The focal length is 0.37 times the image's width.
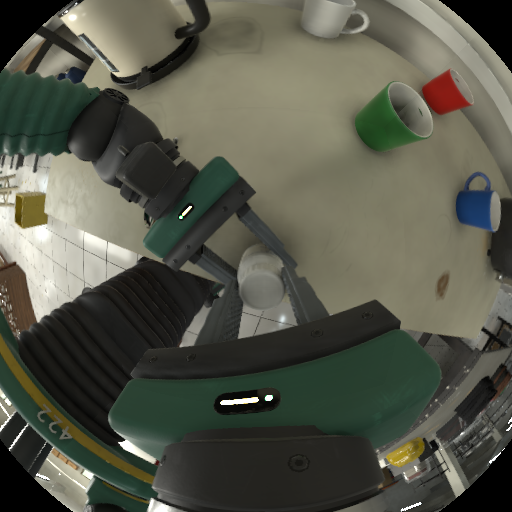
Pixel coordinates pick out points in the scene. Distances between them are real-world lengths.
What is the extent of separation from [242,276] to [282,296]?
4.1cm

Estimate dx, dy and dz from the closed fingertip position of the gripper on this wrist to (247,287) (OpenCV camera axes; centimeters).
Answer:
(-1.3, 0.0, -1.7)

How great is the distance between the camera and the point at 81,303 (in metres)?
0.30

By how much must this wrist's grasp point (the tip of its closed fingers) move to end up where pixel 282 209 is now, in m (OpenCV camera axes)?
(0.029, -0.090, 0.062)

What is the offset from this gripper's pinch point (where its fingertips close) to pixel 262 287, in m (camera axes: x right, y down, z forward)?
(0.000, 0.000, -0.017)

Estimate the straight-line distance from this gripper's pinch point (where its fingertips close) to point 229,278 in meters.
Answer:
0.05

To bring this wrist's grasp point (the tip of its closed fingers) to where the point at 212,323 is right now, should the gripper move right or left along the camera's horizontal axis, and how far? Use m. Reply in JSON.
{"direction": "left", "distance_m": 0.033}

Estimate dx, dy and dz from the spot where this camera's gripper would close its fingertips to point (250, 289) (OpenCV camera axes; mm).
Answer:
(-11, 2, -16)

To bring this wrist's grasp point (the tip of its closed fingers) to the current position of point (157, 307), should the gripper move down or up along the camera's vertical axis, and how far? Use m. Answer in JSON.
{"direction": "down", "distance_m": 0.111}

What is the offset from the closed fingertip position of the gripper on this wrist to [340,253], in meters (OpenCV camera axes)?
(0.118, -0.031, 0.076)

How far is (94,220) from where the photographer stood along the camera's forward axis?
9.90 inches

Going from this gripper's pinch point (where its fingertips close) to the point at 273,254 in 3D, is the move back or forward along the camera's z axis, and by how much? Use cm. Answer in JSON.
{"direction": "forward", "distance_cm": 2.0}

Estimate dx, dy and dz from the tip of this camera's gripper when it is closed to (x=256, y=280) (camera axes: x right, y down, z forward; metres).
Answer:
(-0.005, -0.006, -0.018)

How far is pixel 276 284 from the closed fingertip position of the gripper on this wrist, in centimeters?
2.2

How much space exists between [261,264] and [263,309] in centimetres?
4.2

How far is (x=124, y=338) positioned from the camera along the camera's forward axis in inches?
12.99

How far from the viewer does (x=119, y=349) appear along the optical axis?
322 mm

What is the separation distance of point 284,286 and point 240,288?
0.04 m

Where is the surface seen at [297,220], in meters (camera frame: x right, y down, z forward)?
(0.056, -0.048, 0.249)

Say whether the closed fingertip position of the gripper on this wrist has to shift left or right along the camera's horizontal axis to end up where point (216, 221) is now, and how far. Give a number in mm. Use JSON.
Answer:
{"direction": "left", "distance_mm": 41}
